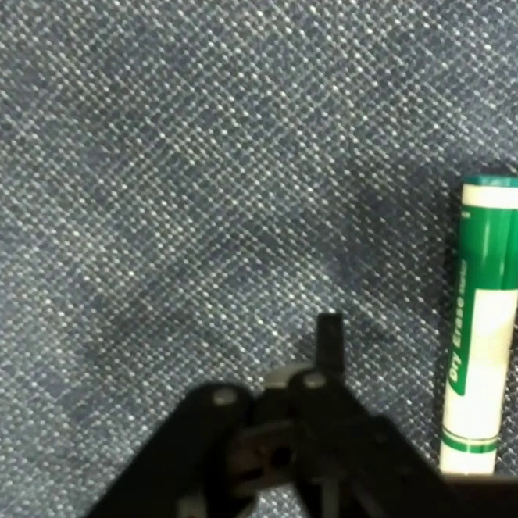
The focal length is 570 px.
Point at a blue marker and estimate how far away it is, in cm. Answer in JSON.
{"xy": [486, 313], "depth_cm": 16.3}
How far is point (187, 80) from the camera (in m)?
0.173
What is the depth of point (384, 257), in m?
0.181
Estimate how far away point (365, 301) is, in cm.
18.5
